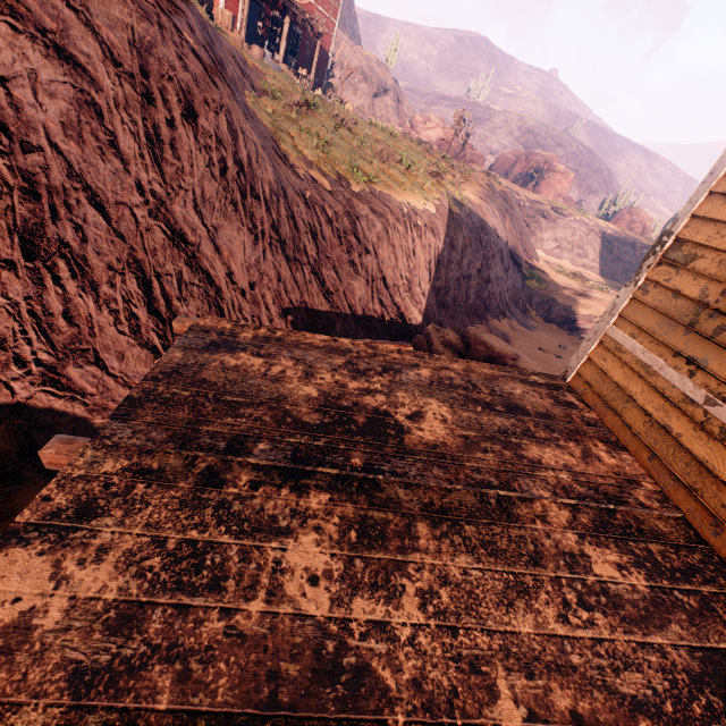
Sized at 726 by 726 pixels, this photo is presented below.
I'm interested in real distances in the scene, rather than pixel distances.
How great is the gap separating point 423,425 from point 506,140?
262 feet

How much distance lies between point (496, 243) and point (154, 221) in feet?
62.4

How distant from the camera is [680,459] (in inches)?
119

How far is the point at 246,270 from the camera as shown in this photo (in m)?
9.35

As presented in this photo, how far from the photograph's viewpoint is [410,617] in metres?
1.82

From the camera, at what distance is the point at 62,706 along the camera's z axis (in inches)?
52.5

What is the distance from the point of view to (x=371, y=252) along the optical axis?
41.3 feet

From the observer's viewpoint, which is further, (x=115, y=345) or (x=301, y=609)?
(x=115, y=345)

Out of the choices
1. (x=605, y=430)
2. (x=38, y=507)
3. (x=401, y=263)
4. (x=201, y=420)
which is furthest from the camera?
(x=401, y=263)

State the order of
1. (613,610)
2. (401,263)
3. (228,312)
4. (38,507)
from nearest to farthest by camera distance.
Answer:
(38,507), (613,610), (228,312), (401,263)

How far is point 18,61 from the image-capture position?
21.6ft

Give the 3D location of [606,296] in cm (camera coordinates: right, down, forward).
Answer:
(1953, -533, 2914)

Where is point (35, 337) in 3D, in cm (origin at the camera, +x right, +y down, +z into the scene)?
(-587, -46, 651)

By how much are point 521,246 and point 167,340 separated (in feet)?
87.5

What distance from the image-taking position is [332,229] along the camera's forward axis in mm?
11641

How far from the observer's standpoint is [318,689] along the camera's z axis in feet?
4.98

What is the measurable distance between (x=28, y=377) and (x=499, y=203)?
2832 cm

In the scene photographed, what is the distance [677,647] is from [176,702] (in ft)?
8.21

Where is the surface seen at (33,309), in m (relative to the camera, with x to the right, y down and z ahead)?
(-5.93, -0.97, 6.54)

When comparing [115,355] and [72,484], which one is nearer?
[72,484]

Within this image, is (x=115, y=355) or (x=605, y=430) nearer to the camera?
(x=605, y=430)

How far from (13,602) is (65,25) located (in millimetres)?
10011

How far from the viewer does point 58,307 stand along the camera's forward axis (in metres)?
6.75
